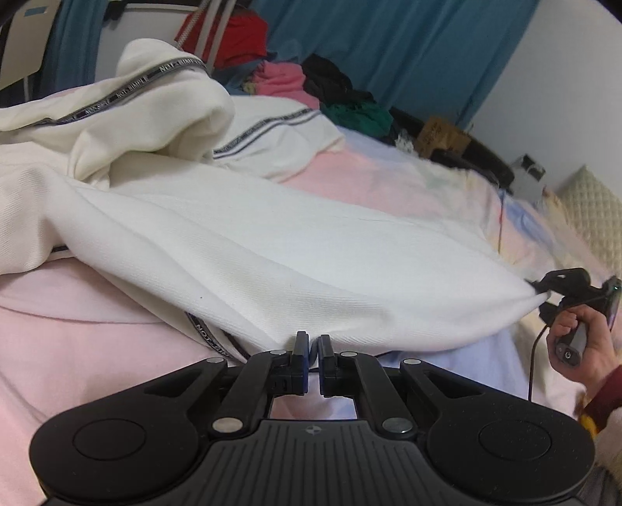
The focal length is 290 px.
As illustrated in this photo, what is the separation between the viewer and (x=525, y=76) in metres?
1.220

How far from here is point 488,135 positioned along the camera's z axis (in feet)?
5.146

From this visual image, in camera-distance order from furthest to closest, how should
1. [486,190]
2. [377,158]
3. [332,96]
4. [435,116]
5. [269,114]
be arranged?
[435,116], [332,96], [486,190], [377,158], [269,114]

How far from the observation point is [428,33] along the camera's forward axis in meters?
1.198

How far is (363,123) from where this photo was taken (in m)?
1.129

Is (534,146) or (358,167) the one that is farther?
(534,146)

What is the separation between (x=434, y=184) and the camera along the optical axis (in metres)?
0.624

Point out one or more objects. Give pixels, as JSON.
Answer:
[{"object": "pink bed", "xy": [78, 343]}]

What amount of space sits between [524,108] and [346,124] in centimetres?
127.4

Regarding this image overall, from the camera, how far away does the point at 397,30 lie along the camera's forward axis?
1.208m

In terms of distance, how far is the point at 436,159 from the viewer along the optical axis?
1.149 meters

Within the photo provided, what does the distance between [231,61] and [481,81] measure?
164.7cm

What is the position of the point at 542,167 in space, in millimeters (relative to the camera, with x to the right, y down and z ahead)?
(1305, -591, 1212)

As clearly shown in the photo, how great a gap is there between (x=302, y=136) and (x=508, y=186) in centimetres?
152.5

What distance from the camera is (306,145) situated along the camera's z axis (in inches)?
17.96

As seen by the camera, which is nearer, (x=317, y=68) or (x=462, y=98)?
(x=317, y=68)

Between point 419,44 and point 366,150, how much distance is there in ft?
4.532

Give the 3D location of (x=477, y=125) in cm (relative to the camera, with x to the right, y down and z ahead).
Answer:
(116.2, -102.7, 165.5)
